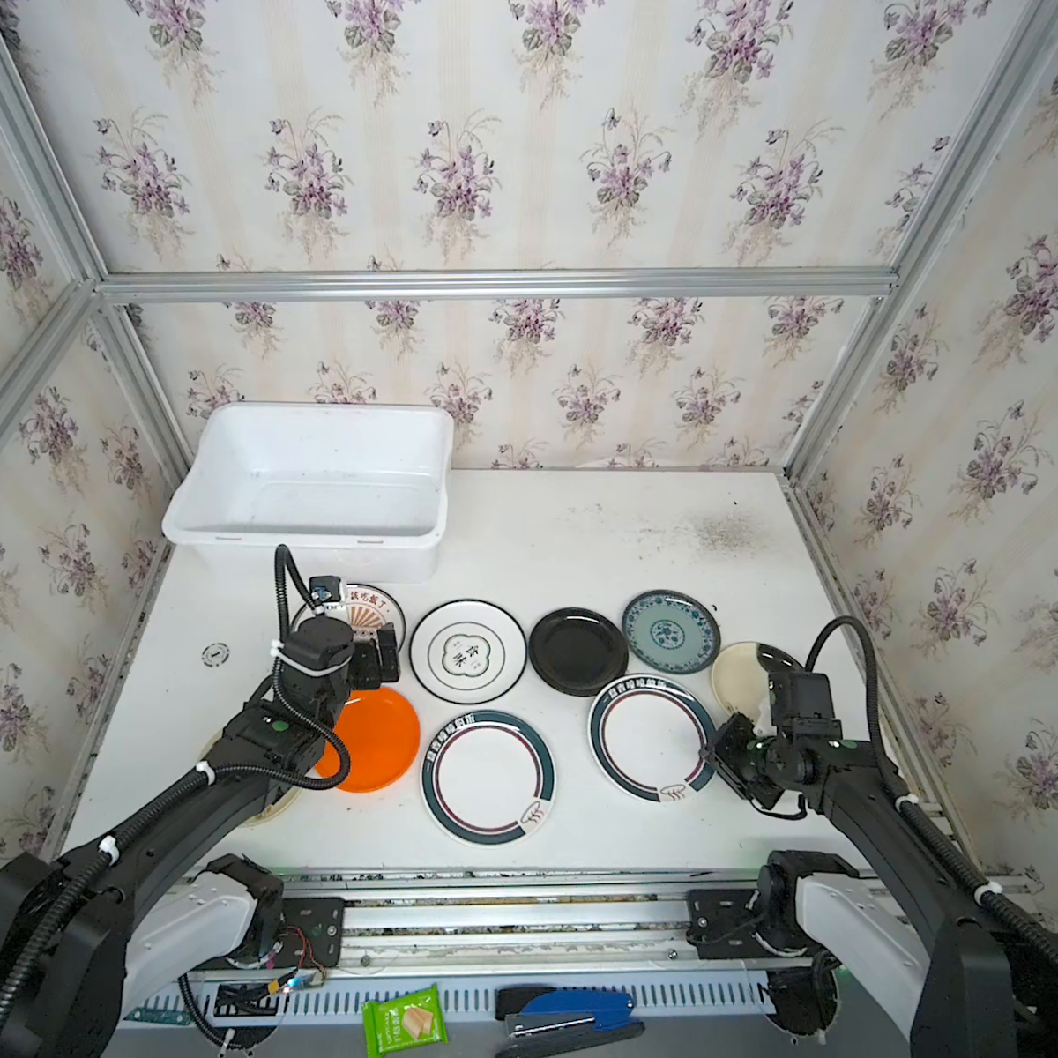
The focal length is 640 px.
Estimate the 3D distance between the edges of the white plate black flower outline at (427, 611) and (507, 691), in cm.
17.7
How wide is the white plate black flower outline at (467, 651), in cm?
17.6
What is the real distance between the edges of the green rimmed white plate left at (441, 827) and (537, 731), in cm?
17.6
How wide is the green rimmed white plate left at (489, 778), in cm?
17.8
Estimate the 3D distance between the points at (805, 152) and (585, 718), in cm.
83.7
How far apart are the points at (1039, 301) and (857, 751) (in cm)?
60.5
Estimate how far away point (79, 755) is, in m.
0.918
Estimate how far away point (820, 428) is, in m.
1.194
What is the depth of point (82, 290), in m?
0.924
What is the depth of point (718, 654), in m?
0.974
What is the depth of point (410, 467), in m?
1.211
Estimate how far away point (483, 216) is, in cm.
95.9
